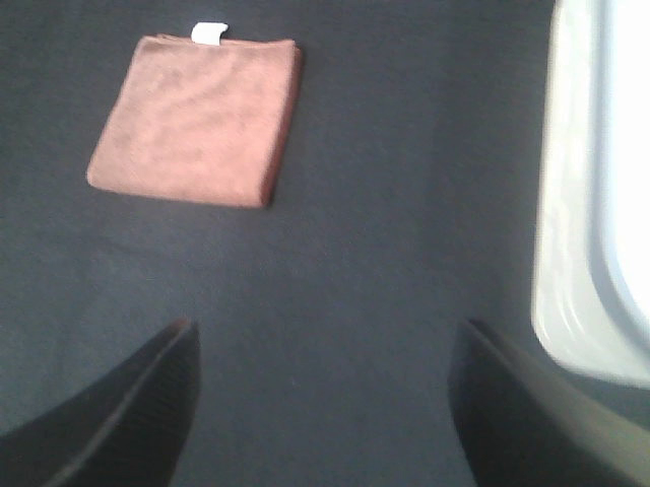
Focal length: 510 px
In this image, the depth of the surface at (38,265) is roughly 47 cm.
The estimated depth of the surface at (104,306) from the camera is 44 cm.
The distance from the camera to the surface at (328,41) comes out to 49 cm.
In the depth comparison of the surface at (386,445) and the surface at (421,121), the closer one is the surface at (386,445).
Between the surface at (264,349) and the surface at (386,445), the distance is 12 cm.
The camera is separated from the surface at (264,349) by 41 cm.
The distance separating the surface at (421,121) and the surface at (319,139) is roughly 9 cm.
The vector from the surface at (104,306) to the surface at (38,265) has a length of 8 cm.
